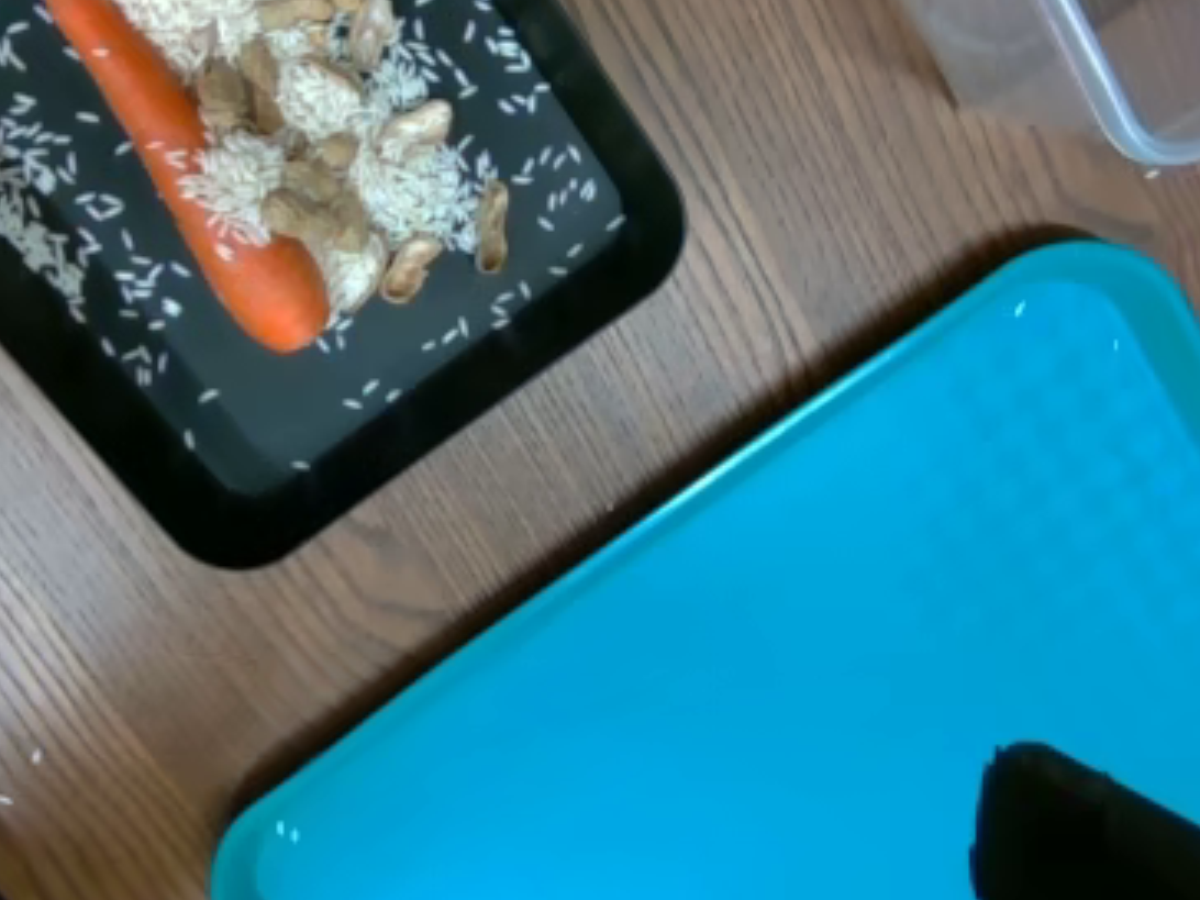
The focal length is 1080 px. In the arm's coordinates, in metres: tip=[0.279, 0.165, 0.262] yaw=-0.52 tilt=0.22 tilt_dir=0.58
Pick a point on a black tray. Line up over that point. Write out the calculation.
Black tray: pixel (239, 489)
Where the gripper would land: (386, 300)
Offset right in the image: about -0.051 m
Offset up in the image: about -0.066 m
Image right, in the arm's axes = (cos(yaw), sin(yaw)) = (cos(-0.52), sin(-0.52)) = (0.868, -0.497)
Image up, in the arm's axes = (-sin(yaw), cos(yaw)) = (0.497, 0.868)
Move = offset right * image right + offset up * image up = -0.051 * (0.868, -0.497) + (-0.066) * (0.497, 0.868) = (-0.077, -0.032) m
Goal = tip + move = (0.279, 0.165) + (-0.077, -0.032) = (0.202, 0.133) m
Length of the move = sqrt((-0.077)^2 + (-0.032)^2) = 0.083 m
Lined up before the move (within 0.02 m)? 0.083 >= 0.02, so no
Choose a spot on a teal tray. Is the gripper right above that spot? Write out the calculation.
Teal tray: pixel (1000, 562)
Where the gripper would land: (386, 300)
Offset right in the image: about 0.228 m
Offset up in the image: about -0.100 m
Image right, in the arm's axes = (cos(yaw), sin(yaw)) = (cos(-0.52), sin(-0.52)) = (0.868, -0.497)
Image up, in the arm's axes = (-sin(yaw), cos(yaw)) = (0.497, 0.868)
Move = offset right * image right + offset up * image up = 0.228 * (0.868, -0.497) + (-0.100) * (0.497, 0.868) = (0.148, -0.200) m
Goal = tip + move = (0.279, 0.165) + (0.148, -0.200) = (0.427, -0.035) m
Length of the move = sqrt(0.148^2 + (-0.200)^2) = 0.249 m
Lined up (within 0.02 m)? 0.249 >= 0.02, so no
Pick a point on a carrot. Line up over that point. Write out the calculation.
Carrot: pixel (265, 281)
Where the gripper would land: (386, 300)
Offset right in the image: about -0.038 m
Offset up in the image: about 0.010 m
Image right, in the arm's axes = (cos(yaw), sin(yaw)) = (cos(-0.52), sin(-0.52)) = (0.868, -0.497)
Image up, in the arm's axes = (-sin(yaw), cos(yaw)) = (0.497, 0.868)
Move = offset right * image right + offset up * image up = -0.038 * (0.868, -0.497) + 0.010 * (0.497, 0.868) = (-0.028, 0.028) m
Goal = tip + move = (0.279, 0.165) + (-0.028, 0.028) = (0.251, 0.193) m
Length of the move = sqrt((-0.028)^2 + 0.028^2) = 0.040 m
Lined up before the move (within 0.02 m)? 0.040 >= 0.02, so no
